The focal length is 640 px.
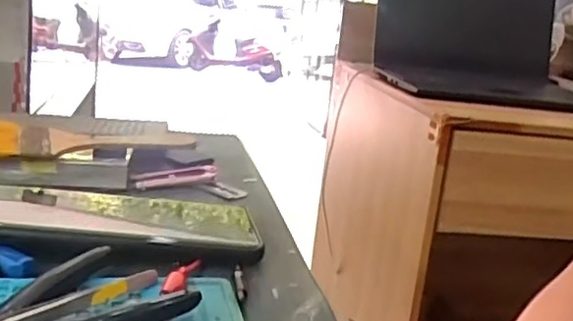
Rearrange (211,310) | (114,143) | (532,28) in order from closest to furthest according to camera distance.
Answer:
(211,310) < (114,143) < (532,28)

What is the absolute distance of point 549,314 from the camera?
36.7cm

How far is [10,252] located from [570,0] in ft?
5.14

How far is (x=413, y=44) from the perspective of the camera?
117.5 centimetres

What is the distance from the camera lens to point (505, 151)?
0.85m

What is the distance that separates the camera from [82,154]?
0.48 m

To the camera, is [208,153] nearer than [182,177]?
No

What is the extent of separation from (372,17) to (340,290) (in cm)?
59.5

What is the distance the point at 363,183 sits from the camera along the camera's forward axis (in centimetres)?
110.3

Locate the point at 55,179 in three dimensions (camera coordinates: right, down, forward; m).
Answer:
(-0.170, 0.014, 0.469)

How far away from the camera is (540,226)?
34.91 inches

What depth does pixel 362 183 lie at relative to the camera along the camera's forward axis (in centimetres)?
110.6

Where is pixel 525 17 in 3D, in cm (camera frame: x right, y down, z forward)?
(46.3, -27.8, 124.0)

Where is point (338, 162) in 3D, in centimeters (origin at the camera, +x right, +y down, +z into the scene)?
(9.8, 0.4, 121.1)

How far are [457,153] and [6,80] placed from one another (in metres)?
0.85

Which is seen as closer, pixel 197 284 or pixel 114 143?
pixel 197 284

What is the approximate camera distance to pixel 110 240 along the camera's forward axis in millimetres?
354

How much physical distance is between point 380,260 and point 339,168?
20.9cm

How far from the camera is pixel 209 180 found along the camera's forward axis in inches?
20.05

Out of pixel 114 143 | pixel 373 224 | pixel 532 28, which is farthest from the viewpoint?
pixel 532 28

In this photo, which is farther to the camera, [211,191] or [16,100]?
[16,100]

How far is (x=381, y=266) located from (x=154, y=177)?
25.64 inches
